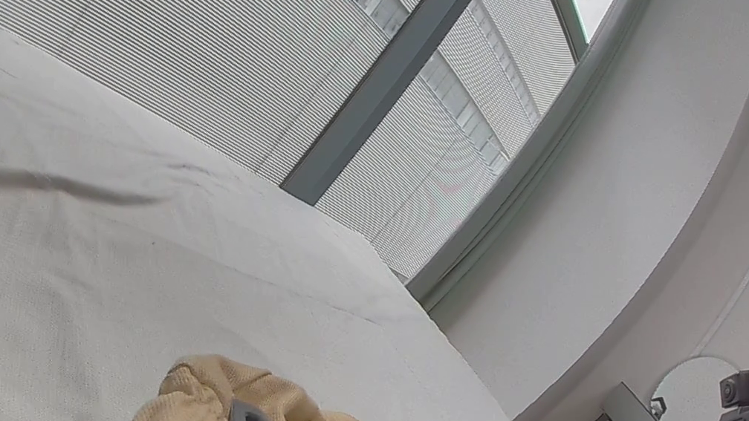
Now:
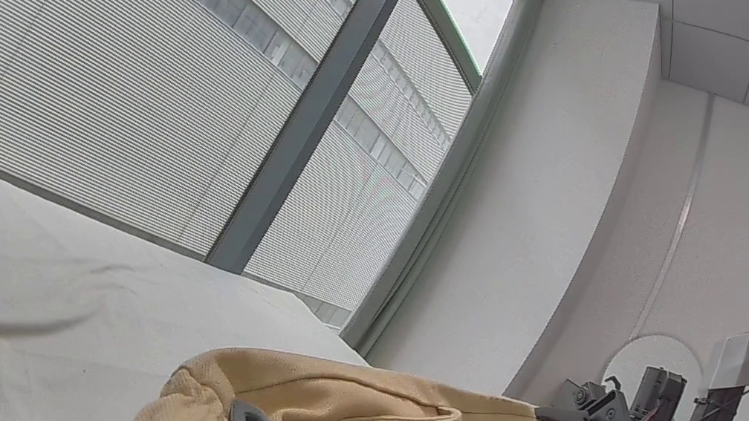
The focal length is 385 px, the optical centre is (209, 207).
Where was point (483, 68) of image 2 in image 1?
[590, 37]
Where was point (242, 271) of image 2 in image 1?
[314, 205]
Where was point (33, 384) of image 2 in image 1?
[99, 245]
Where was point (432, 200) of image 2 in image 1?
[515, 173]
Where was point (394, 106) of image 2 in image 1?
[486, 71]
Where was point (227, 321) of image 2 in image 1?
[294, 247]
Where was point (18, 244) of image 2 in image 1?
[97, 133]
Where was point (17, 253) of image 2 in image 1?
[95, 139]
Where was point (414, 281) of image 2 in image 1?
[483, 255]
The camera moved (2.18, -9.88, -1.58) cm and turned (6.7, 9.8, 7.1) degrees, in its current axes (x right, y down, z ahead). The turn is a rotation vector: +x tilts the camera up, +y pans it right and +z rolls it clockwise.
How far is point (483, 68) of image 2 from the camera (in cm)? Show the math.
Match in image 1: (590, 37)
Lens distortion: too large to triangulate
Estimated depth ≈ 203.6 cm
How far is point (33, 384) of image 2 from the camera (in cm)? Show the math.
Match in image 1: (99, 245)
Lens distortion: too large to triangulate
Estimated depth ≈ 40.5 cm
